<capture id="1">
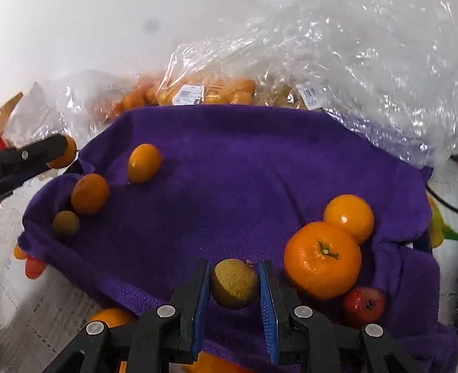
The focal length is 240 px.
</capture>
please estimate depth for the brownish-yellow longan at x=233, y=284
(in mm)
approximately 104 mm
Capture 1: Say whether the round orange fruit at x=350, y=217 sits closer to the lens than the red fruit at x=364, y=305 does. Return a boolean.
false
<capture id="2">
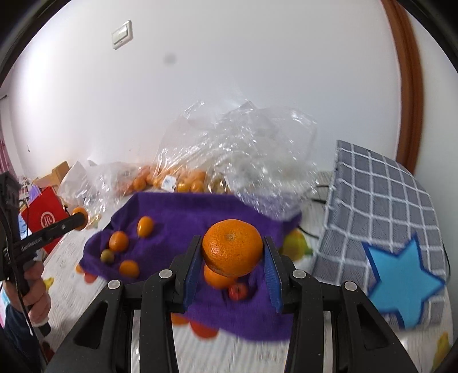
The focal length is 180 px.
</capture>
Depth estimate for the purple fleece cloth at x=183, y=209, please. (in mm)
approximately 353 mm
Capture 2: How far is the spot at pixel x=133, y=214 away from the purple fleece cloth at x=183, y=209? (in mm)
approximately 125 mm
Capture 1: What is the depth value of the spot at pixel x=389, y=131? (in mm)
approximately 167 mm
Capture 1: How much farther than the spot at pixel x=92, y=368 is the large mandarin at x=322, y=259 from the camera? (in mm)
approximately 58 mm
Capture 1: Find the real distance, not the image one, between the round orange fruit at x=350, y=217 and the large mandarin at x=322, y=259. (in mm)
approximately 42 mm
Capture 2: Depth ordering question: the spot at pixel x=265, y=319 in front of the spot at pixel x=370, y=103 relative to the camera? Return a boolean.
true
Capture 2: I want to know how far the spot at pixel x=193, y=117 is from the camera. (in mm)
approximately 347 mm
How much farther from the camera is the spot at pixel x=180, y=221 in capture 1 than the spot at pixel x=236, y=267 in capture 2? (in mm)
83 mm
